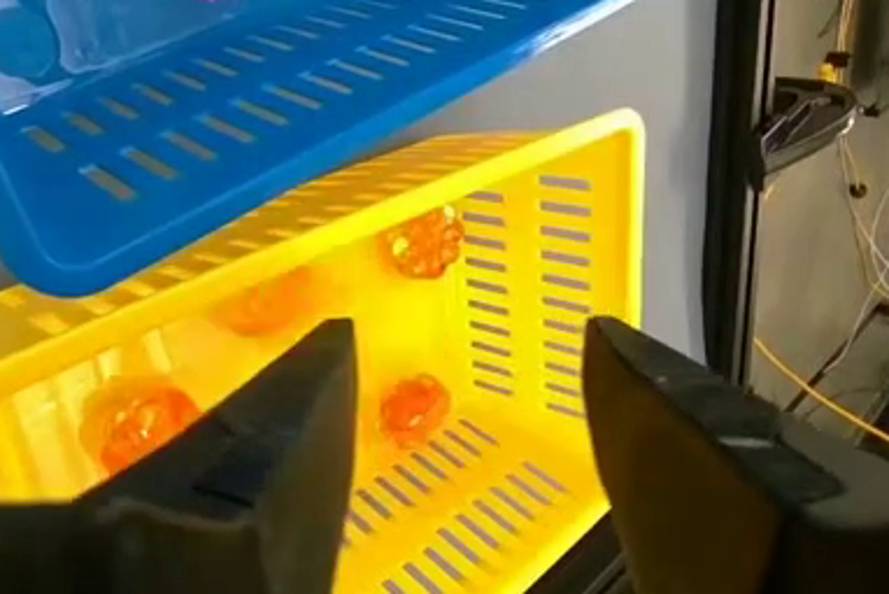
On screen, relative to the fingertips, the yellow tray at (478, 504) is lower.
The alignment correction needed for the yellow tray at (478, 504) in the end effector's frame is 1.1 cm right and 8.7 cm down.
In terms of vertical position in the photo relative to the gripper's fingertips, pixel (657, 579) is further down.
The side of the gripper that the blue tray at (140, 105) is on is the left.
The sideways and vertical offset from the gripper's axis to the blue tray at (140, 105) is 5.7 cm left and 2.9 cm up.
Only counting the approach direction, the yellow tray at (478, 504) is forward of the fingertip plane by 7.2 cm.
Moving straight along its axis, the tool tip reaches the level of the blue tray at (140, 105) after 3.8 cm.
